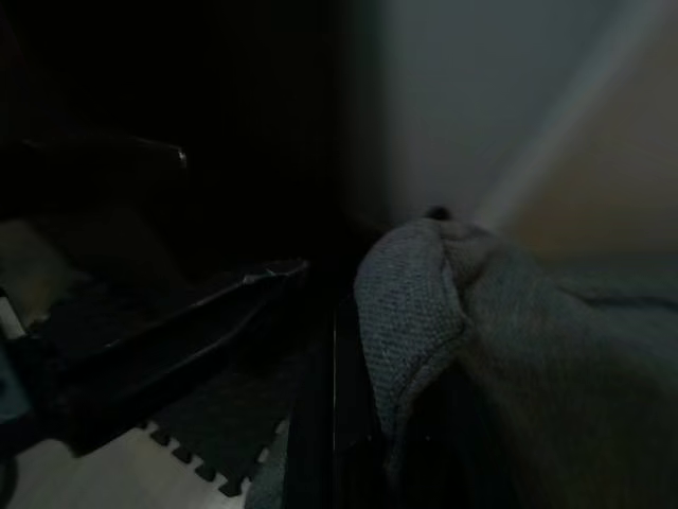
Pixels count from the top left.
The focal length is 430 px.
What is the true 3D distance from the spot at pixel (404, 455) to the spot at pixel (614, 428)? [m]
Approximately 0.053 m.
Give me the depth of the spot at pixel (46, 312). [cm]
Approximately 84.8 cm.
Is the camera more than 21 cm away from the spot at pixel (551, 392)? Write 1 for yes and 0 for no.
0
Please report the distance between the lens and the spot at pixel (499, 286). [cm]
Approximately 9.6 cm.
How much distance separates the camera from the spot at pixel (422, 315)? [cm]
Approximately 7.0 cm.
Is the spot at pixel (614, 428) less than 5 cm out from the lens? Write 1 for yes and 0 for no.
0
